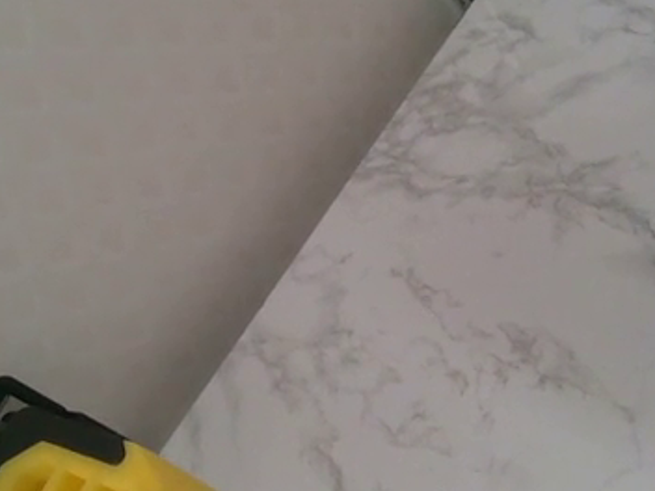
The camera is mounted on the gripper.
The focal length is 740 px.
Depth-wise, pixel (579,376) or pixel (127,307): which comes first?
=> Pixel (579,376)
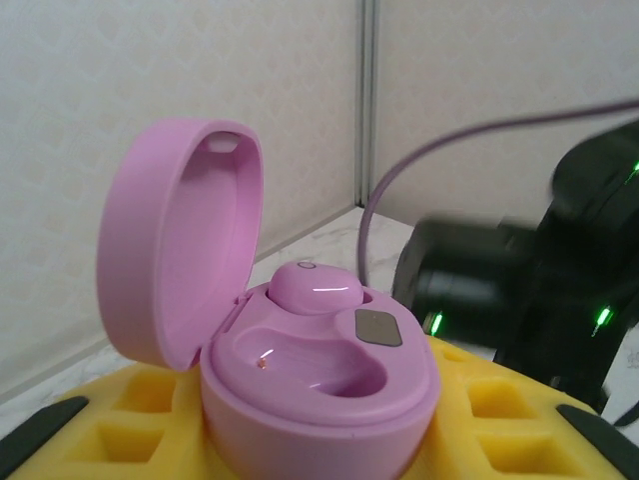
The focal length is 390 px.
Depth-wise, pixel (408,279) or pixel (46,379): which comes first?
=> Pixel (408,279)
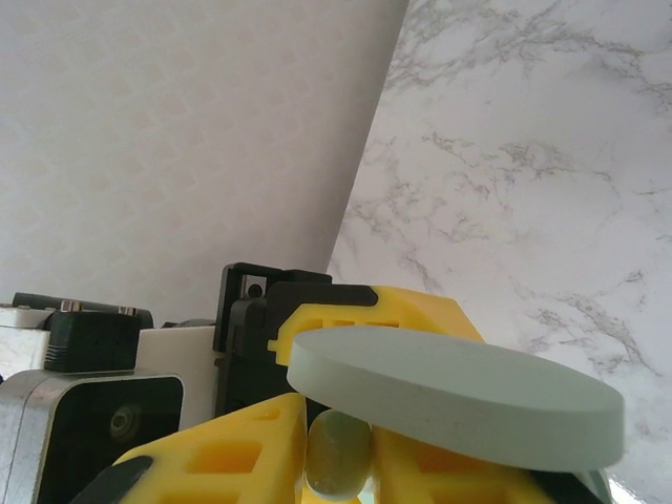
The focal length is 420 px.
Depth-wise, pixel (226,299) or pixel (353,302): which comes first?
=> Pixel (353,302)
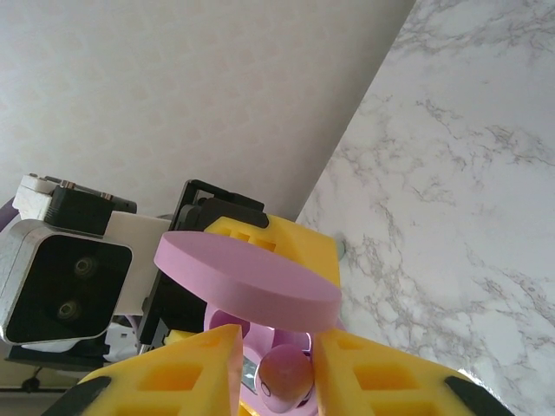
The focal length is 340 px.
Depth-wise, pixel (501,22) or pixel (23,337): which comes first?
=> Pixel (23,337)
